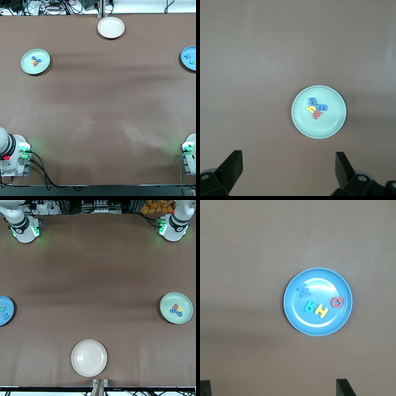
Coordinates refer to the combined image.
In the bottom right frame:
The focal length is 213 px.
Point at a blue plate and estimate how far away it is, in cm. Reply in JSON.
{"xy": [331, 282], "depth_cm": 62.5}
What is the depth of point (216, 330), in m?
0.644
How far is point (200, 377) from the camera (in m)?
0.661
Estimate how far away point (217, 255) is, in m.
0.620
